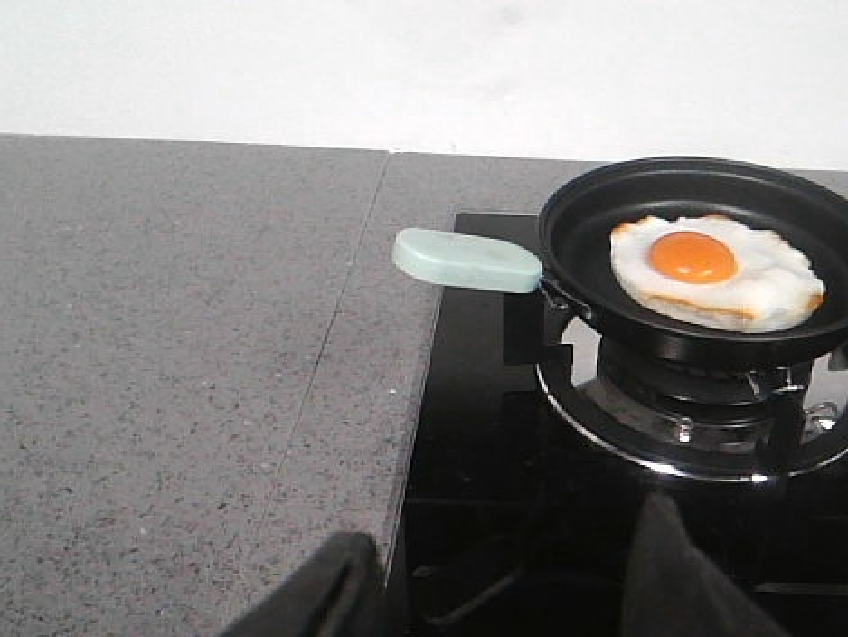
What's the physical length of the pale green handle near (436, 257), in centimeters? around 6.0 cm
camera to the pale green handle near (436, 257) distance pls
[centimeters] around 33.5 cm
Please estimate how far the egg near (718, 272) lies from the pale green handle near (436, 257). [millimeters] around 147 mm
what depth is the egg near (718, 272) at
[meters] around 0.414 m
